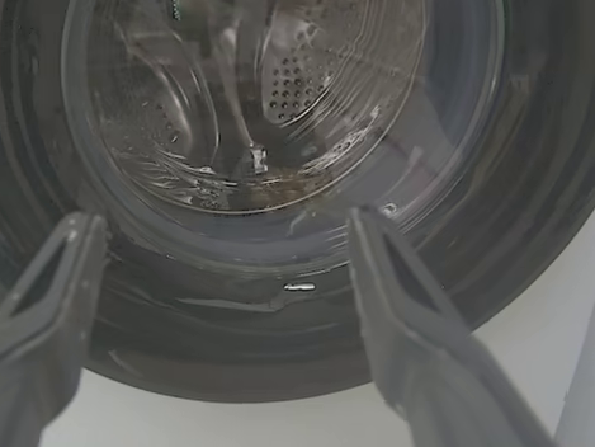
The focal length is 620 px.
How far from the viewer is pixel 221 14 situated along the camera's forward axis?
0.428m

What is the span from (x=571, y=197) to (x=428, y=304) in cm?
44.8

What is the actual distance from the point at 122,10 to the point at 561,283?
45.6 centimetres

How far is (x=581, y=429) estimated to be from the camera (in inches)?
31.55

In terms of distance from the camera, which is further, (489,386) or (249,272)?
(249,272)

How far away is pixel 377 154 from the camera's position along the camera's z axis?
1.682ft

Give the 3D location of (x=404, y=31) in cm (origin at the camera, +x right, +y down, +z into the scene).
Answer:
(7.9, -14.4, 46.3)

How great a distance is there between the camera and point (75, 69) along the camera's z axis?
393 millimetres

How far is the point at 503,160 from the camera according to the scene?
0.480m

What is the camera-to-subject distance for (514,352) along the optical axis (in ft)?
2.055

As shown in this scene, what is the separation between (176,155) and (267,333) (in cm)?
15.5

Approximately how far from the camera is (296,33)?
0.450 meters

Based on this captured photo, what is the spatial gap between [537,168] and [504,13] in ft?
0.391

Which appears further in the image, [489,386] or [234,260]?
[234,260]

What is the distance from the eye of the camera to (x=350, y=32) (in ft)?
1.507

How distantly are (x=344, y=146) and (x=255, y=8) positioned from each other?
0.134 meters

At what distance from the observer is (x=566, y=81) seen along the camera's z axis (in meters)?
0.448

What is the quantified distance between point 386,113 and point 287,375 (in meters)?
0.222

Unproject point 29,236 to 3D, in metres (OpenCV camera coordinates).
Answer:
(-0.178, 0.009, 0.402)

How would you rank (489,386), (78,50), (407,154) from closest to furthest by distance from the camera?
(489,386) → (78,50) → (407,154)

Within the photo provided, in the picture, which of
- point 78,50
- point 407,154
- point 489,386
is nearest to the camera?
point 489,386

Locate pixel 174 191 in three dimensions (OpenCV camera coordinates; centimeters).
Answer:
(-9.5, -2.6, 47.8)

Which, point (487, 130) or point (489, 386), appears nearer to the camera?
point (489, 386)
